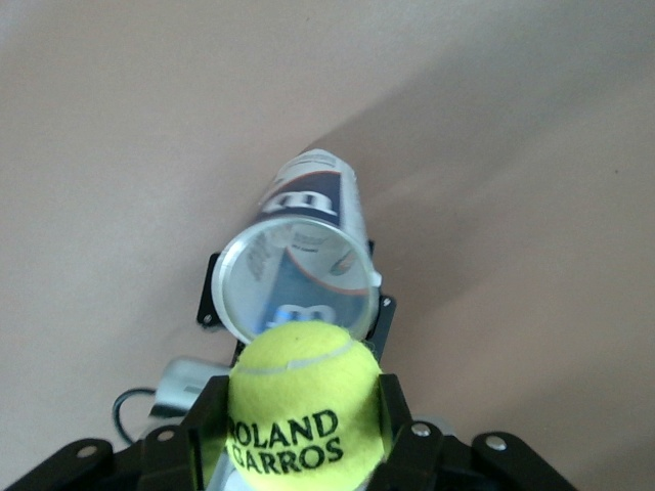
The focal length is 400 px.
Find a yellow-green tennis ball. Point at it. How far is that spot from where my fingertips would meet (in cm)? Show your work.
Where the fingertips would meet: pixel (303, 391), depth: about 16.4 cm
Yellow-green tennis ball: pixel (303, 434), depth: about 12.8 cm
Ahead = object depth - fingertip depth = 12.8 - 16.4 = -3.6 cm
Right of the fingertips: about 0.2 cm
Down from the fingertips: about 0.1 cm
Distance = sqrt(ahead^2 + right^2 + down^2) = sqrt((-3.6)^2 + 0.2^2 + 0.1^2) = 3.6 cm
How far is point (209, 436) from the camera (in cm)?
12.7
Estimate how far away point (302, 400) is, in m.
0.131
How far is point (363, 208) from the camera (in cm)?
38.1
